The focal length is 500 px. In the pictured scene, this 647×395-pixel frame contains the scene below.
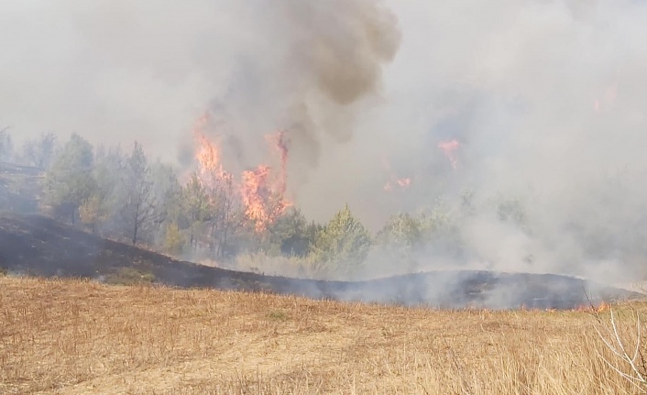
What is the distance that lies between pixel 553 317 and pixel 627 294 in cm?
1661

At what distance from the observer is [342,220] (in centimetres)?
6738

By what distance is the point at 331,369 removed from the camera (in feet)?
39.5

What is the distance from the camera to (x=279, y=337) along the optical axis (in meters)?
15.9

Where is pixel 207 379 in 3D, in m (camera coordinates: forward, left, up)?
(11.38, 2.62, -4.12)

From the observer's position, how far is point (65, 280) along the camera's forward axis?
83.1ft

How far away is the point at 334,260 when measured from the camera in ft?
211

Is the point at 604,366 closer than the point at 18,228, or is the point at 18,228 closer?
the point at 604,366

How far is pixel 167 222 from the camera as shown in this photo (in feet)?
231

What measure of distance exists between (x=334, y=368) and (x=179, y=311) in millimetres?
8794

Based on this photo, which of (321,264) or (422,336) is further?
(321,264)

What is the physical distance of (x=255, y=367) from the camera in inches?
494

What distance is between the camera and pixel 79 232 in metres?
48.7

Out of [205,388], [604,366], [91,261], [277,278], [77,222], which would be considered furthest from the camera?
[77,222]

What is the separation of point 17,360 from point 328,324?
9.64 meters

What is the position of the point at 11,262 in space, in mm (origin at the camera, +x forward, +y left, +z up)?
(37062, 22926, -4780)

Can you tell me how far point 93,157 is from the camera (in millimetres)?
61312

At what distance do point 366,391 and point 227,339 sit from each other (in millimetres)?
6661

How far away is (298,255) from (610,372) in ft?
233

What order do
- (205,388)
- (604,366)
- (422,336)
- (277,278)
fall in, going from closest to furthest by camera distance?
(604,366) < (205,388) < (422,336) < (277,278)

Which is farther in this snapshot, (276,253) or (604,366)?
(276,253)

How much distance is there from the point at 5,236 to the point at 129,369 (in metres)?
37.6

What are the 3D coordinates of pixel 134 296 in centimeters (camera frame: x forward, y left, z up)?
(2144, 804, -421)
